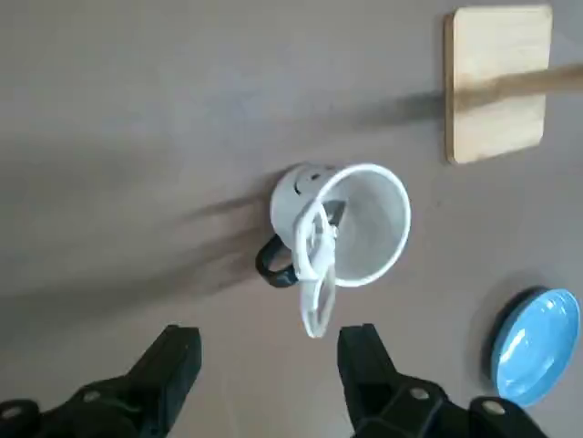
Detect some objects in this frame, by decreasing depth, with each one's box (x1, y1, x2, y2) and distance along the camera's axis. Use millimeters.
1. blue bowl: [491, 289, 579, 407], 564 mm
2. wooden paper towel holder: [445, 5, 583, 164], 397 mm
3. white mug: [256, 163, 411, 338], 312 mm

